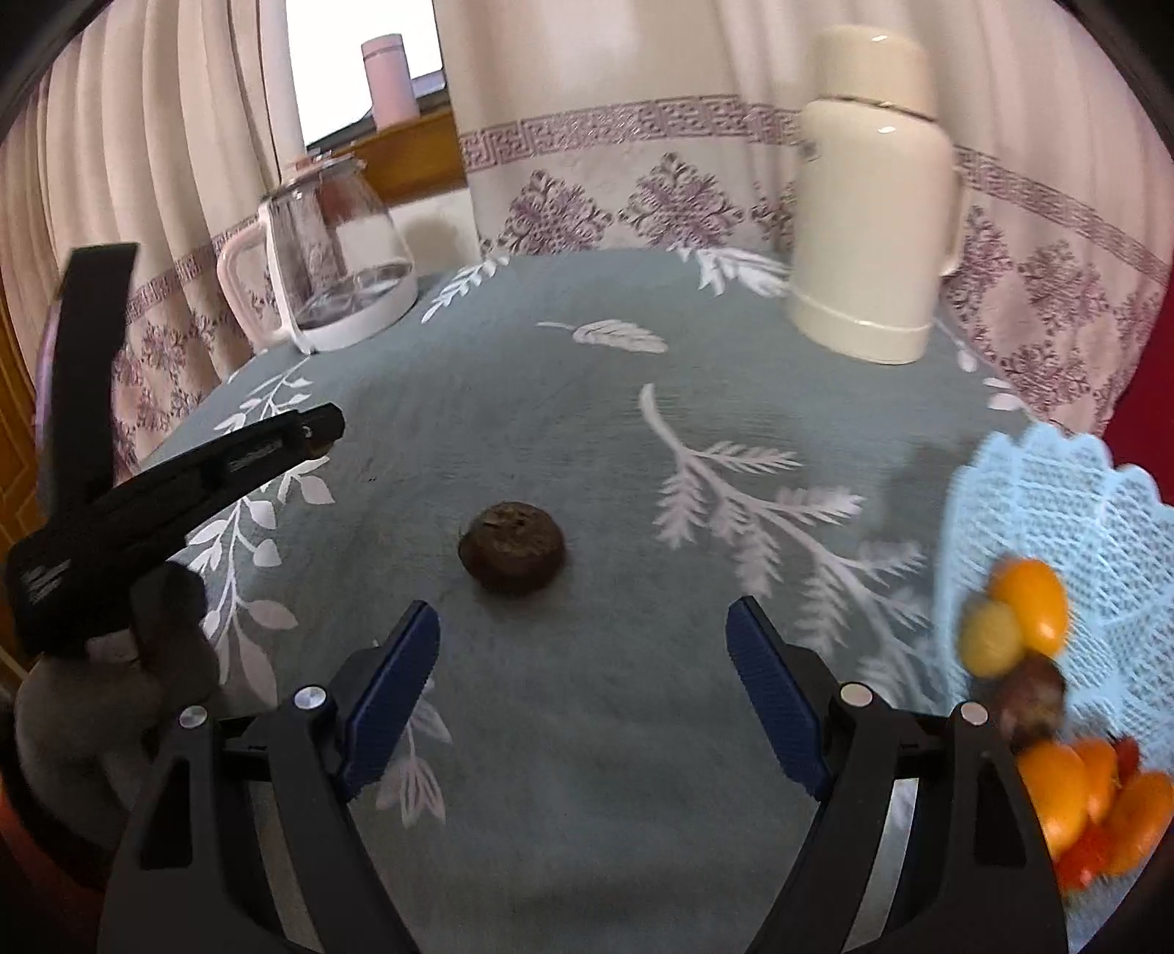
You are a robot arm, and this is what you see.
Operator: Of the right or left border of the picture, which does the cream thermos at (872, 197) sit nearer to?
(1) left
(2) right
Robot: 2
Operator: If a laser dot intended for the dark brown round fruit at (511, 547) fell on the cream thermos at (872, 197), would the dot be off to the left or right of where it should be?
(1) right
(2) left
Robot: 1
